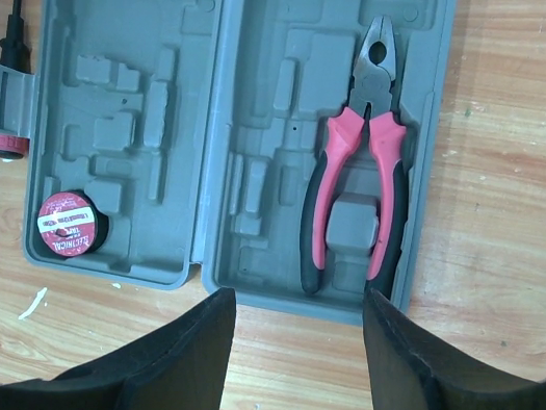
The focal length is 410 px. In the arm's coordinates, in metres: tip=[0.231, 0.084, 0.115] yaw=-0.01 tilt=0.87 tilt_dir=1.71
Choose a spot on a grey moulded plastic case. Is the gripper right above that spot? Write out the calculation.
Grey moulded plastic case: at (180, 111)
Spot straight below the gripper: (332, 277)
Offset right in the picture ≈ -0.098 m
Offset up in the picture ≈ 0.104 m
Picture right, in the arm's axes = (cos(yaw), sin(yaw)) = (cos(-0.01), sin(-0.01)) = (1.000, -0.010)
Picture up, in the arm's axes = (-sin(yaw), cos(yaw)) = (0.010, 1.000)
Move = offset right · picture right + offset up · picture up = -0.098 · (1.000, -0.010) + 0.104 · (0.010, 1.000) = (-0.097, 0.105) m
Target = tip + move = (0.231, 0.084) + (-0.097, 0.105) = (0.134, 0.189) m
Length of the move = √((-0.097)² + 0.105²) = 0.143 m
Lined up (within 0.02 m)? 0.143 ≥ 0.02, so no
